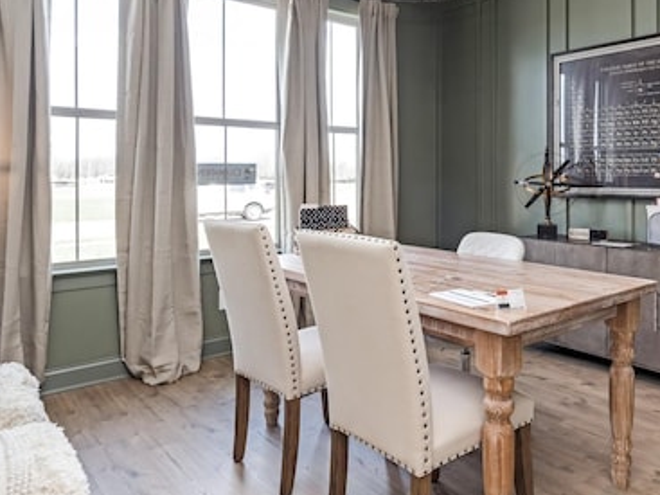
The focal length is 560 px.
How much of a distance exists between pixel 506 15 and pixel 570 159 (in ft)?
4.41

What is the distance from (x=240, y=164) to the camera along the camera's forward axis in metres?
4.06

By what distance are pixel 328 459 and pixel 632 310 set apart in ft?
4.65

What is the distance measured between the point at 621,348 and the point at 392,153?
9.43 feet

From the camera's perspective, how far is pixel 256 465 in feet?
8.24

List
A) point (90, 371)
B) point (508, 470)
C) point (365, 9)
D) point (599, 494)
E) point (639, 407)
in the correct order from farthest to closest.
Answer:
point (365, 9)
point (90, 371)
point (639, 407)
point (599, 494)
point (508, 470)

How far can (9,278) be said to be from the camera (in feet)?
10.4

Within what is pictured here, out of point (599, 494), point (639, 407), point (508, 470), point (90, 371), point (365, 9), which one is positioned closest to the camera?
point (508, 470)

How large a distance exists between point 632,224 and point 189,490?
117 inches

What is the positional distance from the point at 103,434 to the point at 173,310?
2.98ft

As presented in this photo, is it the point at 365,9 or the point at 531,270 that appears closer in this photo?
the point at 531,270

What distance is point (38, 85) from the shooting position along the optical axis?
3205 mm

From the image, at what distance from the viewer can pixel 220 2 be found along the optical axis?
3878 mm

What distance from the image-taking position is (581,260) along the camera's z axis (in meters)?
3.29

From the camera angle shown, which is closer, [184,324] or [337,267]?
[337,267]

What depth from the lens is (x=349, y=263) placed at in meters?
1.64

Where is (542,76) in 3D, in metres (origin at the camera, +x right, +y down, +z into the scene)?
(1.61, -1.29, 3.96)

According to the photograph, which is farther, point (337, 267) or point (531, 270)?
point (531, 270)

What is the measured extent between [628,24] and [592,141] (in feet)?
2.63

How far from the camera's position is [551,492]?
213 cm

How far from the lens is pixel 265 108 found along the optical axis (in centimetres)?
411

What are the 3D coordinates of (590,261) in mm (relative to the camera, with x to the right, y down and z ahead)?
(1591, 89, 3232)

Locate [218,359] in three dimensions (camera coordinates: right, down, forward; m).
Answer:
(-0.71, 0.73, 3.96)
